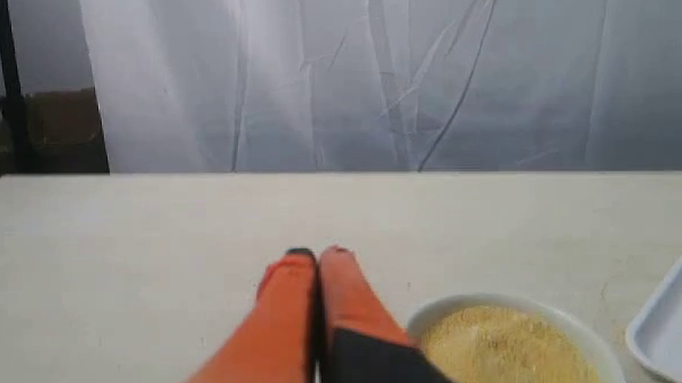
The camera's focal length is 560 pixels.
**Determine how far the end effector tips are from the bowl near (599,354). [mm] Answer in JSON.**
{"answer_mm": 288}

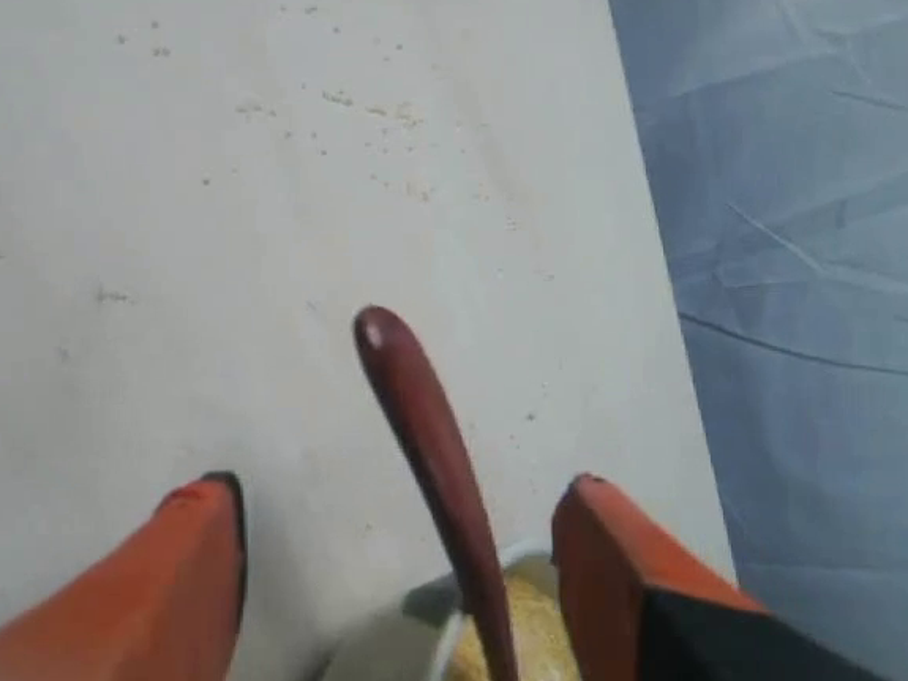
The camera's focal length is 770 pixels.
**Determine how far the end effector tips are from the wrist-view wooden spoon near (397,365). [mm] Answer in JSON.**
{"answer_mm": 37}

